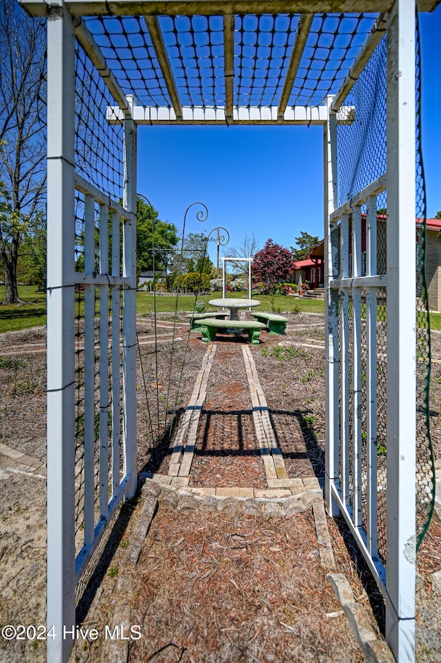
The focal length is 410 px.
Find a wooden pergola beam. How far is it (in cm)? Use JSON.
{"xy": [229, 61], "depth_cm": 175.4}
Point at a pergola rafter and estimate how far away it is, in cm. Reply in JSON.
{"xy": [295, 62], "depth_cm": 176.1}
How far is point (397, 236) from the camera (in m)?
1.521
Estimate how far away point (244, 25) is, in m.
1.691
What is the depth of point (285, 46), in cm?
174.8
